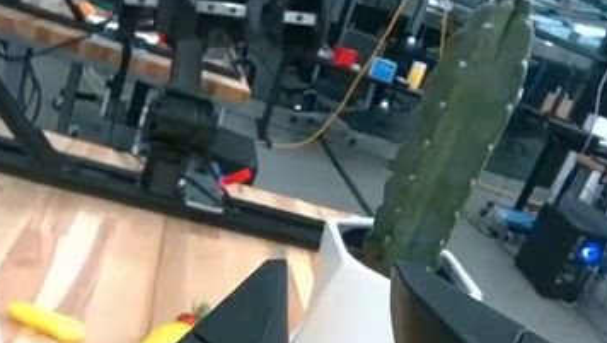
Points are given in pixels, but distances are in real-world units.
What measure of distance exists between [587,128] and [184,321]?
4341 mm

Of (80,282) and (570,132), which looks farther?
(570,132)

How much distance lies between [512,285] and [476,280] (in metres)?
0.312

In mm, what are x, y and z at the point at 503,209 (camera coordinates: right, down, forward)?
(1639, 310, 4558)

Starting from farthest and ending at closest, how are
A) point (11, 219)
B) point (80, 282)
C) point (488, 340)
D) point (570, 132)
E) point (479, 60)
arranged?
point (570, 132), point (11, 219), point (80, 282), point (479, 60), point (488, 340)

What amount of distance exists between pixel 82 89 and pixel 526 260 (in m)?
2.872

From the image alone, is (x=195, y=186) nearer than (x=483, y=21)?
No

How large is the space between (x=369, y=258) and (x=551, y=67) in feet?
15.976

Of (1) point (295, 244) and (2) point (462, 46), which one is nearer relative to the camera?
(2) point (462, 46)

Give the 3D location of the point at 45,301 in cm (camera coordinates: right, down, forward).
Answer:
(-22.5, 11.3, 47.8)

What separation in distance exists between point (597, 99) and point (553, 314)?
6.111 feet

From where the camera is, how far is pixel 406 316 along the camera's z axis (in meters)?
0.096

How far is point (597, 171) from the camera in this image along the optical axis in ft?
11.503

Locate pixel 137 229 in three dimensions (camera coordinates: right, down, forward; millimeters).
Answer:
(-197, 69, 654)

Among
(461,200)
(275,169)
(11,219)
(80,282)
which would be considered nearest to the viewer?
(461,200)

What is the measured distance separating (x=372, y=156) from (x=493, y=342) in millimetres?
5033

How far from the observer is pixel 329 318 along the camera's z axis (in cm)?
45.6

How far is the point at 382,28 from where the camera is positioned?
4660 mm

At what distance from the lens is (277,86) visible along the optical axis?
4.588 meters

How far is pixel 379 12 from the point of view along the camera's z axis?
4.620 m

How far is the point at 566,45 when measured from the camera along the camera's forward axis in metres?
4.946

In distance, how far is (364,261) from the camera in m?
0.480

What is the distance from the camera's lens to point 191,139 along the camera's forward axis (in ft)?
2.328
